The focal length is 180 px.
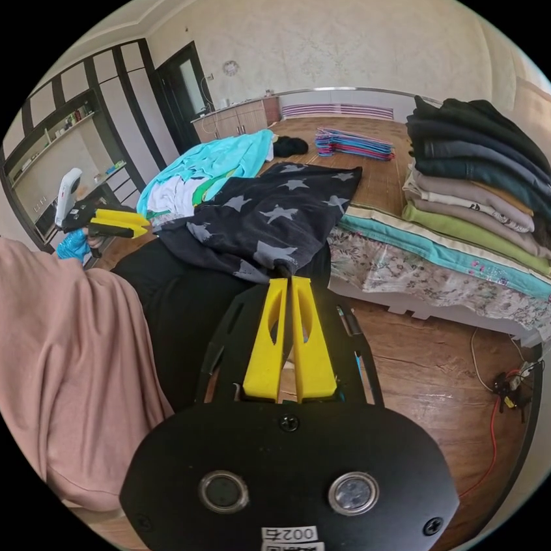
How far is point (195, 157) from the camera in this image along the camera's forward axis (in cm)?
94.5

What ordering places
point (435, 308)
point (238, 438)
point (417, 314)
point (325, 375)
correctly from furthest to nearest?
point (417, 314) → point (435, 308) → point (325, 375) → point (238, 438)

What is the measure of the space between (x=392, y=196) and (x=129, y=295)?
712mm

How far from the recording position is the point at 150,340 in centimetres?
19.7

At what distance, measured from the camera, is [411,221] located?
0.40m

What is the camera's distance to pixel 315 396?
5.6 cm

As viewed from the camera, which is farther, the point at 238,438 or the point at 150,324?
the point at 150,324

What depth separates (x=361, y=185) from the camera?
0.54 meters

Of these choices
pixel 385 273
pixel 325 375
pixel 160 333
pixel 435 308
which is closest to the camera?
pixel 325 375

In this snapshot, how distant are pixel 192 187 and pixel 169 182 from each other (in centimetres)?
25.4

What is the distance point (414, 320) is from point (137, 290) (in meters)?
1.14

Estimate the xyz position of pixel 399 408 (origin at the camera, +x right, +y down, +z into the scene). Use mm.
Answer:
(554, 605, 567)

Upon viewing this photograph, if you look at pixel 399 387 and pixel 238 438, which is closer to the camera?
pixel 238 438

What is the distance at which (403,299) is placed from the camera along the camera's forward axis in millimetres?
699

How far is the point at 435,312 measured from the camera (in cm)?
66.4

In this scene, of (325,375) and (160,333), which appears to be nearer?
(325,375)

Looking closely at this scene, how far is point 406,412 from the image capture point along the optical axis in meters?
0.55

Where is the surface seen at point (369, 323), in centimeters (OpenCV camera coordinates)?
(48.6, 24.6, 84.4)

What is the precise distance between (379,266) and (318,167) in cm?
42.6

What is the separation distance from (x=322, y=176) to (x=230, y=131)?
237.4 cm

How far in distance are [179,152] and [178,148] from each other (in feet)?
0.31

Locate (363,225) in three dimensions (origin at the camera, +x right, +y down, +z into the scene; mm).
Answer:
(241, -141, 456)

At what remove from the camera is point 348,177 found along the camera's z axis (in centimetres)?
53.5
